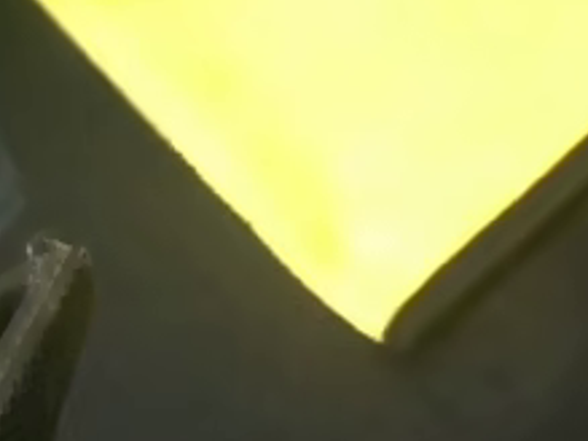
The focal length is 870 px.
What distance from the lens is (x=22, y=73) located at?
0.246 m

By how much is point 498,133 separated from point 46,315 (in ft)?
0.474

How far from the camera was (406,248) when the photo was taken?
225mm

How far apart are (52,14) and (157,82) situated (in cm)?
3.4

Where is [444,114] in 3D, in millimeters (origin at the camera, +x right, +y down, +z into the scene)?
(39, -26, 225)

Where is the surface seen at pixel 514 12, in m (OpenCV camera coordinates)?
(0.056, -0.052, 0.224)

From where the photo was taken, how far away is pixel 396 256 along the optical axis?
0.226m

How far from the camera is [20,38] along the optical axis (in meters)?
0.246

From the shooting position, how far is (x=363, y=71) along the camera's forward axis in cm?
22.9

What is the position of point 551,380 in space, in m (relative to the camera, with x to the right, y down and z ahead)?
(0.067, 0.041, 0.220)

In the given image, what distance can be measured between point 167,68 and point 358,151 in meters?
0.055

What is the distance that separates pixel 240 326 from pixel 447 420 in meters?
0.060

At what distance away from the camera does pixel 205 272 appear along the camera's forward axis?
0.236 meters

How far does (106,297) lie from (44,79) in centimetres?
6.1

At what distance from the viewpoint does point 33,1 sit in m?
0.246

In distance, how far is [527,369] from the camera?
221mm

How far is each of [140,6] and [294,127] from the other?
0.052 metres

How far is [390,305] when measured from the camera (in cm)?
22.6
